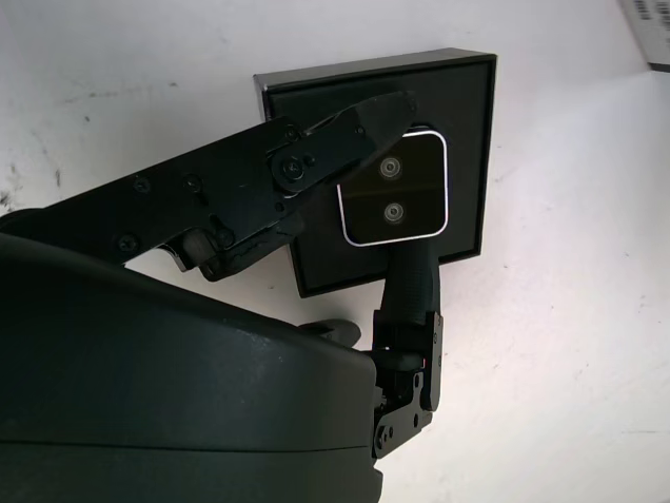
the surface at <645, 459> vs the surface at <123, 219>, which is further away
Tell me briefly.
the surface at <645, 459>
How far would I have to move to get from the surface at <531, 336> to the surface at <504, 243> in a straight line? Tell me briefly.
Estimated: 8.4 centimetres.
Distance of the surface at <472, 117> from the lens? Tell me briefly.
The depth is 15.1 centimetres.
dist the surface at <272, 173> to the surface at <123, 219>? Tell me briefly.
I'd say 3.0 centimetres.
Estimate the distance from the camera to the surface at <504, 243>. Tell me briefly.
Its depth is about 23.1 centimetres.
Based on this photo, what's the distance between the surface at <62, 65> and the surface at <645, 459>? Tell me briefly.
Close to 54.6 centimetres.
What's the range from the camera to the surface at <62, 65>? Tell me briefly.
I'd say 14.6 centimetres.
